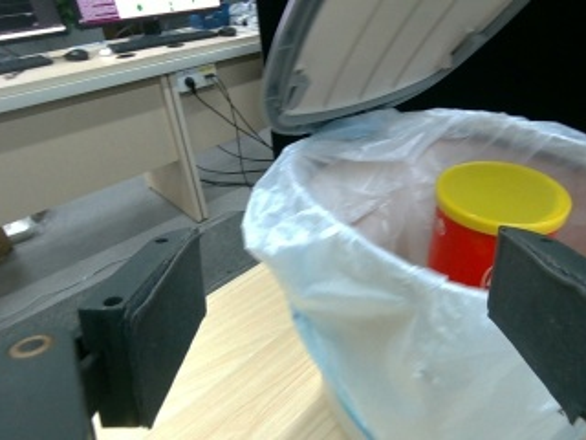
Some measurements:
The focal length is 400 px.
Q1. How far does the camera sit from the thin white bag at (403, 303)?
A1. 18 cm

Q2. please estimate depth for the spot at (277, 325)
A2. 47 cm

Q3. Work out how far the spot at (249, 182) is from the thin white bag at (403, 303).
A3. 199 cm

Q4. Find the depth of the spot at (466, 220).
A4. 22 cm

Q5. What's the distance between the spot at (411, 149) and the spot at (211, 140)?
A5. 155 cm

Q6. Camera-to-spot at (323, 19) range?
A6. 20 cm

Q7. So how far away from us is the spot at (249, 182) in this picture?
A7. 214 cm

